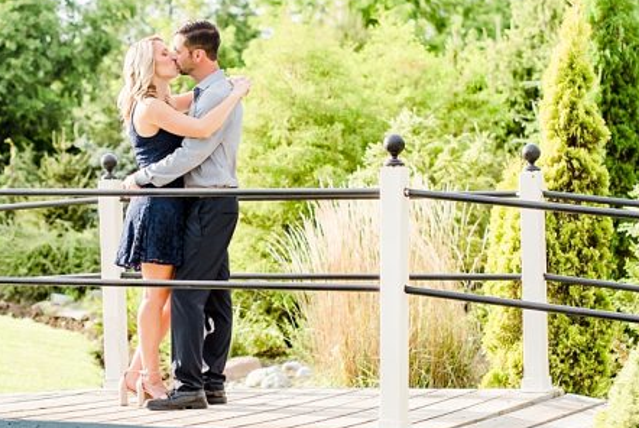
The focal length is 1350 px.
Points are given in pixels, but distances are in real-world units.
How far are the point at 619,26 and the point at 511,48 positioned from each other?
226cm

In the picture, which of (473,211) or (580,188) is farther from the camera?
(473,211)

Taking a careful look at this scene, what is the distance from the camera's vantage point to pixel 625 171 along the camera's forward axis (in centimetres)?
1208

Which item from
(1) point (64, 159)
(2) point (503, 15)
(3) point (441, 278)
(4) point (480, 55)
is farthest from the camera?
(2) point (503, 15)

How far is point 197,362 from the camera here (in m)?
6.02

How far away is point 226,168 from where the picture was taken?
5.85 metres

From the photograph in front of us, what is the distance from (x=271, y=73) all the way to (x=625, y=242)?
4130 mm

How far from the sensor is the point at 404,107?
49.0 ft

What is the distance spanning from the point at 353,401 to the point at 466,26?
16125 mm

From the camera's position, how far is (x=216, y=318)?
6.19 m

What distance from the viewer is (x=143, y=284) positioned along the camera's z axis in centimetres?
545

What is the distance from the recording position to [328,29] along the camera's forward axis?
1783 centimetres

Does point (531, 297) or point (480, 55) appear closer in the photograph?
point (531, 297)

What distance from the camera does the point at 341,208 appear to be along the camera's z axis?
10030 millimetres

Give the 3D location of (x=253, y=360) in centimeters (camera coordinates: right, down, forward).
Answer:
(-56, 125, 1155)

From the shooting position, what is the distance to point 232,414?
600cm

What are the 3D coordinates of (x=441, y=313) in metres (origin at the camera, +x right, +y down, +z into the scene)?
(0.80, 0.65, 9.06)

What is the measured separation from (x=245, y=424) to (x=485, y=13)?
17.4 metres

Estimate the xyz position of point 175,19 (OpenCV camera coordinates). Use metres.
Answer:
(-2.67, -3.63, 24.92)

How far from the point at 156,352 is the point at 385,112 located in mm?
8736

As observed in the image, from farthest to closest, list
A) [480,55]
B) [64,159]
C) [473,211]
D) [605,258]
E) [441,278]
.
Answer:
[64,159]
[480,55]
[473,211]
[605,258]
[441,278]

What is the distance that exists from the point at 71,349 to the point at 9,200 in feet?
24.4
